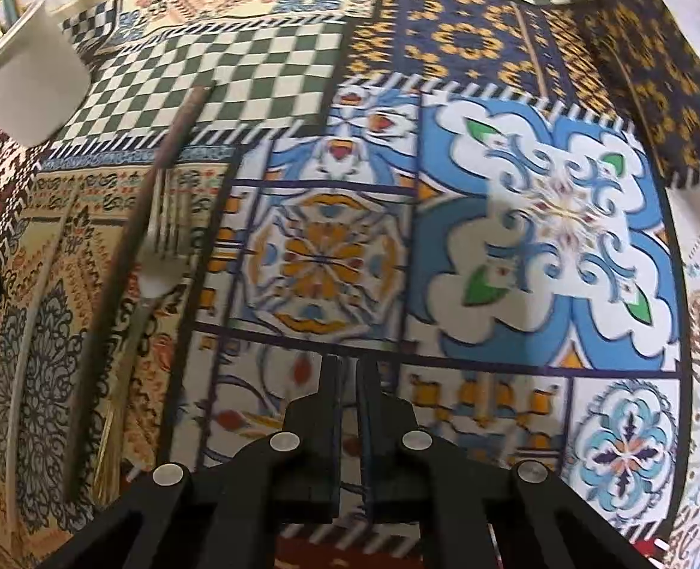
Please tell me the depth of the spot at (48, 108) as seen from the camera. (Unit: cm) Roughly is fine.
Approximately 18 centimetres.
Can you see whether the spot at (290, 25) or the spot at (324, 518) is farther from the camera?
The spot at (290, 25) is further.
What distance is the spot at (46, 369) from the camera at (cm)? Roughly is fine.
Somewhere near 14 centimetres.
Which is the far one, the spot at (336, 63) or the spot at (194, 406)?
The spot at (336, 63), it's more distant.
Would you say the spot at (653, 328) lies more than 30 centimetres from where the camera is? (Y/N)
N
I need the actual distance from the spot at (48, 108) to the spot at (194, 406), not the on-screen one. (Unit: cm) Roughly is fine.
I'd say 24 centimetres.
